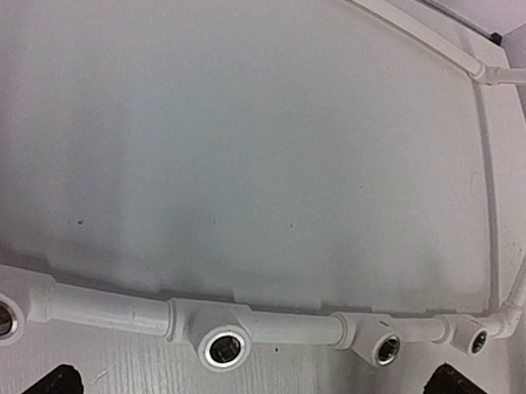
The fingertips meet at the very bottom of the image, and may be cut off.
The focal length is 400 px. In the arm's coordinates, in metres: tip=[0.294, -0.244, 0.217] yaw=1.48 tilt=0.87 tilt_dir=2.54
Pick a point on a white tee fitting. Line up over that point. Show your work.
White tee fitting: pixel (0, 295)
Spot straight below the gripper: (120, 330)
Error right in the image ≈ -0.081 m
Error up in the image ≈ 0.018 m
Image right, in the arm's axes = (cos(yaw), sin(yaw)) = (cos(1.48), sin(1.48)) = (0.091, 0.996)
Image up, in the arm's axes = (-sin(yaw), cos(yaw)) = (-0.996, 0.091)
Move = error right × image right + error up × image up = -0.081 × (0.091, 0.996) + 0.018 × (-0.996, 0.091) = (-0.025, -0.079) m
Goal = tip + move = (0.294, -0.244) + (-0.025, -0.079) = (0.269, -0.323) m
Length of the move = √((-0.025)² + (-0.079)²) = 0.083 m
Lined up before the move (within 0.02 m)? 0.083 ≥ 0.02, so no
